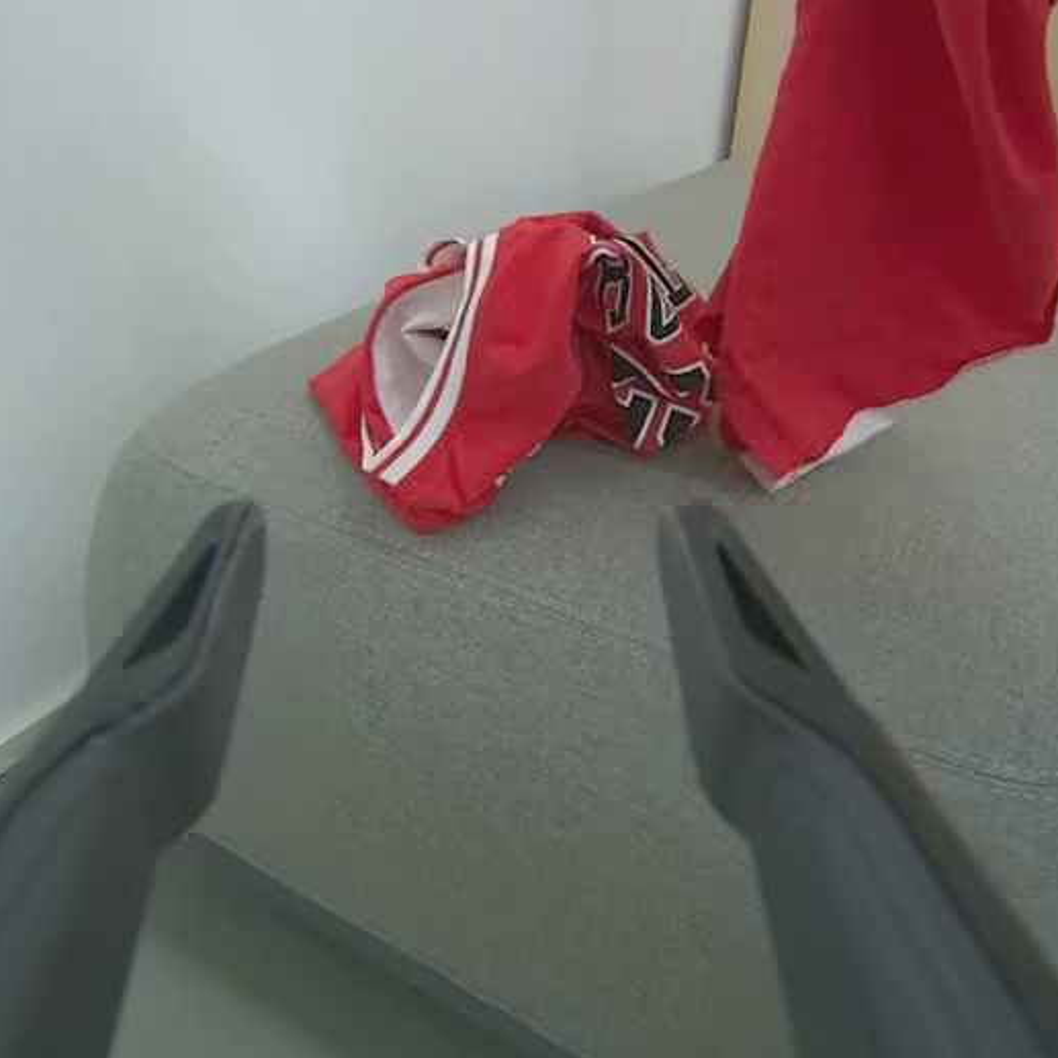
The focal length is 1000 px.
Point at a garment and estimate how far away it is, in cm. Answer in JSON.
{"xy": [526, 346], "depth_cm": 42.2}
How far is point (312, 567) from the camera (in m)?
0.479
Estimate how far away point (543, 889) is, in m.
0.444
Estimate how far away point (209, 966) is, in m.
0.624
